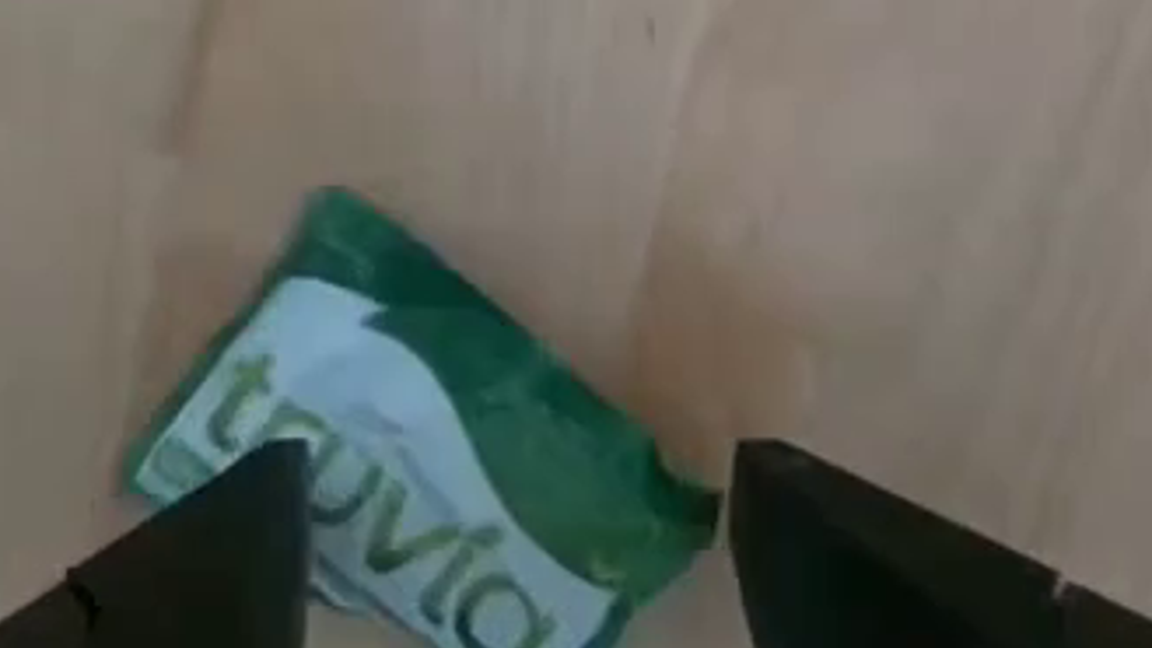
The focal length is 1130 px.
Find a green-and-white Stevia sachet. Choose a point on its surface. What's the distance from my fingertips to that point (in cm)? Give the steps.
Where the fingertips would meet: pixel (519, 482), depth ≈ 10.9 cm
Green-and-white Stevia sachet: pixel (509, 523), depth ≈ 10.3 cm
Forward = object depth - fingertip depth = 10.3 - 10.9 = -0.6 cm
Right of the fingertips ≈ -0.1 cm
Down from the fingertips ≈ 0.3 cm
Straight-line distance = √(forward² + right² + down²) = √((-0.6)² + (-0.1)² + 0.3²) = 0.7 cm
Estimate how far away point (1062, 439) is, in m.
0.113
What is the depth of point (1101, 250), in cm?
11.2
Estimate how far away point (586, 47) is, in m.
0.110
